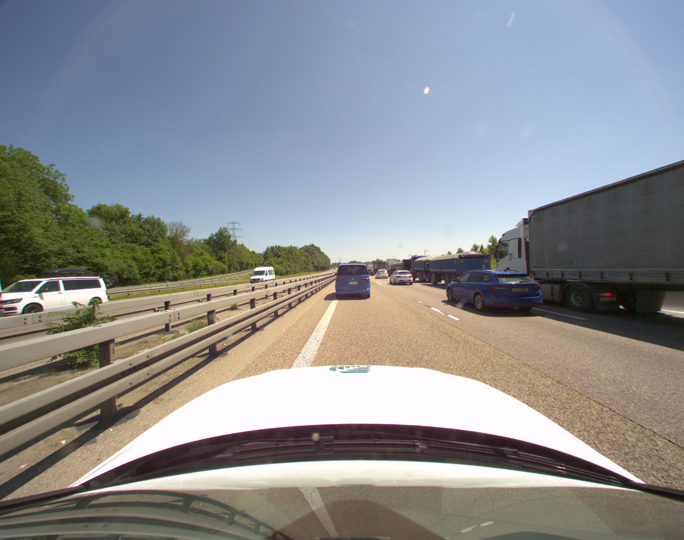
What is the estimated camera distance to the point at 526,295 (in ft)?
25.9

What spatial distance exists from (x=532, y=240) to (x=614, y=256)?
3.42 metres

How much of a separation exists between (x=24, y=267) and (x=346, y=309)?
11816mm

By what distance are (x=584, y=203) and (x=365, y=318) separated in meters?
8.13

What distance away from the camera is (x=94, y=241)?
36240 millimetres

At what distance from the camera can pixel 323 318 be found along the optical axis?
8176 millimetres

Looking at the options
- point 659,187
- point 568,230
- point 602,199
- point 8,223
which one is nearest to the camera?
point 659,187

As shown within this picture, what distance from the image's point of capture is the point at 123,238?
47.3 meters

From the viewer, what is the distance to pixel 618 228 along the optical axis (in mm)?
7359

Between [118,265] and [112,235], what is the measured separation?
14.3m

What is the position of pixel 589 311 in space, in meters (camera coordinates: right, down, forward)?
(8.12, 1.42, 8.57)

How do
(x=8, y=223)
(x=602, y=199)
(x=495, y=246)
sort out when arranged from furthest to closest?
(x=8, y=223)
(x=495, y=246)
(x=602, y=199)

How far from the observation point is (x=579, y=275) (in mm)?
8654

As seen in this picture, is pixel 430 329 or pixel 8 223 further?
pixel 8 223

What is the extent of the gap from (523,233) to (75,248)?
5003 centimetres

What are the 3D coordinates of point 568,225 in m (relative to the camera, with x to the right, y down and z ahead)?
(7.85, -1.51, 9.08)

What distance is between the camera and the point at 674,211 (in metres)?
6.07

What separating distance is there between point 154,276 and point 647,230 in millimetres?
62553

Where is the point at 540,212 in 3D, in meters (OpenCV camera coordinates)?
(7.85, -2.24, 10.39)

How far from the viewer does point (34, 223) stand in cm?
2600

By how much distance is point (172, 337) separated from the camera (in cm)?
586

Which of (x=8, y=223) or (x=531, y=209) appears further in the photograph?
(x=8, y=223)

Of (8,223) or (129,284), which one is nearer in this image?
(129,284)
